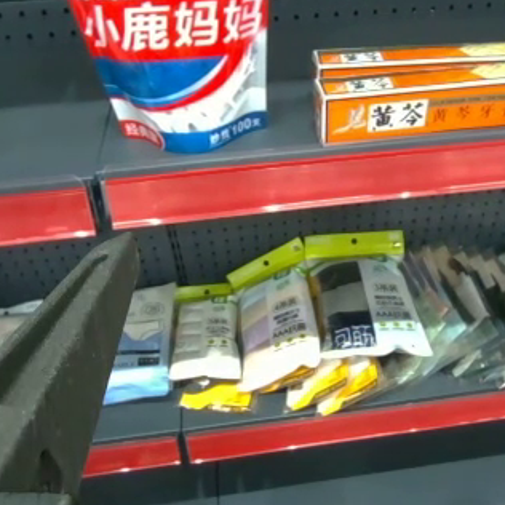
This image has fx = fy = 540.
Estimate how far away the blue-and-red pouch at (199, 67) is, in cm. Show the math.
Actual size ≈ 12.8 cm
Edge pixels: (96, 67), (266, 67)
Size in pixels = 266 - 96 = 170 px
Distance from the camera = focal length · actual size / size in pixels = 540 · 12.8 / 170 = 40.7 cm
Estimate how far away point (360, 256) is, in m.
0.809
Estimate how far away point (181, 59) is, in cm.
39.2
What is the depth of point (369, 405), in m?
0.714
